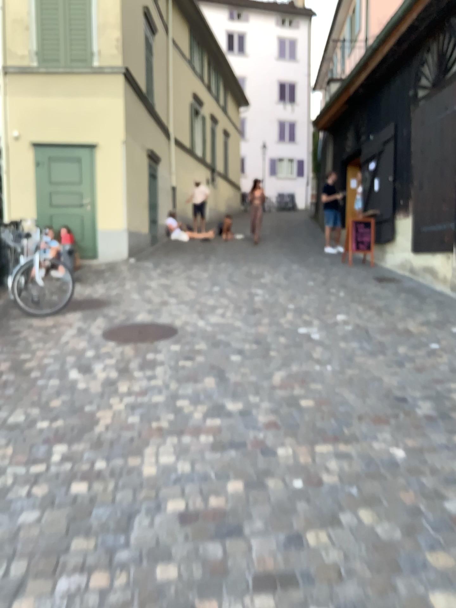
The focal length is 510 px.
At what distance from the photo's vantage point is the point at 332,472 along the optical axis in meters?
2.54

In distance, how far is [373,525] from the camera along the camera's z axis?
2.14m

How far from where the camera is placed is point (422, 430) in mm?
3023

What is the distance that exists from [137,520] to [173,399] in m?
1.34

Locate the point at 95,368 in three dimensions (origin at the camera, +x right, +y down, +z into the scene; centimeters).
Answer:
(-105, 56, 410)

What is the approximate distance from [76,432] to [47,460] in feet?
1.08

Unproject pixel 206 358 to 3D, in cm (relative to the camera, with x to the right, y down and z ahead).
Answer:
(-17, 52, 438)

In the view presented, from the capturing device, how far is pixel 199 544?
2.01 meters

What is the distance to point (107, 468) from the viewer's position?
2582 mm

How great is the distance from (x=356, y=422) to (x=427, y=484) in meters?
0.72

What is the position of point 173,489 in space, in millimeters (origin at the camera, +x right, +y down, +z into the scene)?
(-249, 889, 2381)

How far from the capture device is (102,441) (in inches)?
113

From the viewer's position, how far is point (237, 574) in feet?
6.08

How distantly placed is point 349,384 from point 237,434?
1.18 metres

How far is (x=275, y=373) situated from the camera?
13.2 feet

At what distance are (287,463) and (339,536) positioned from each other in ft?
1.93

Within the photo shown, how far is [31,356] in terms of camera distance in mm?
4367
